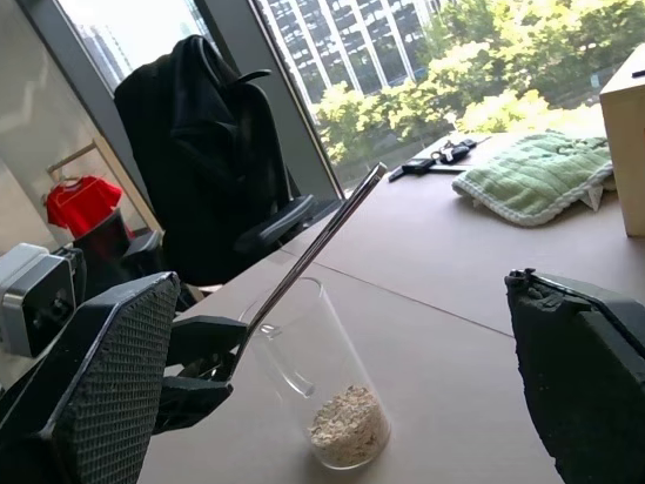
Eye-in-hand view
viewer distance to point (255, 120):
92.4 centimetres
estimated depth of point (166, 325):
9.1 centimetres
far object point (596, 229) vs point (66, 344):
Point (596, 229)
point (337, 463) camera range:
31.2 centimetres
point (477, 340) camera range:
36.4 centimetres
